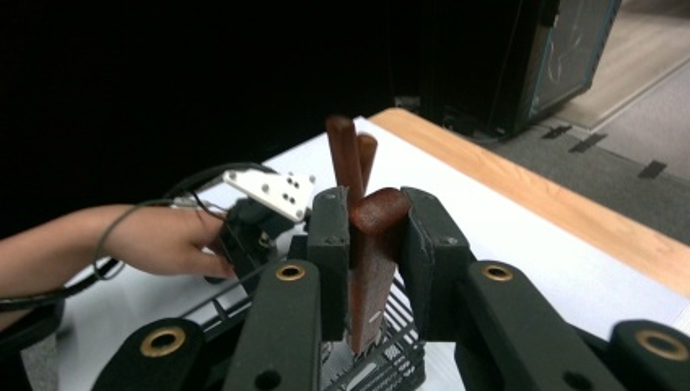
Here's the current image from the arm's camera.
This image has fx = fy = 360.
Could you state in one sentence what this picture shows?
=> The picture shows a dark gripper grasping a wooden handle over a black basket on a white surface, with a person's hand nearby on the left.
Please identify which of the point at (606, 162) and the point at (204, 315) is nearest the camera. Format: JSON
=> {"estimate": "point at (204, 315)"}
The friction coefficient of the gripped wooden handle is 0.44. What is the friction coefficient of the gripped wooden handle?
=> The friction coefficient of the gripped wooden handle is 0.44.
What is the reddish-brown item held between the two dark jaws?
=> It appears to be a wooden handle.
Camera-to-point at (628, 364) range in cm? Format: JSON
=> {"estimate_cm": 5.4}
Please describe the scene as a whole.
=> A dark gripper holds a reddish-brown wooden handle above a black slotted basket on a white-covered table with a light wooden edge. More wooden handles stand behind the one being gripped, and a person's arm with cables around it reaches in from the left. The background is mostly dark, with a section of floor visible at the upper right.
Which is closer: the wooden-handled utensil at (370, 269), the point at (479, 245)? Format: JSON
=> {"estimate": "wooden-handled utensil at (370, 269)"}
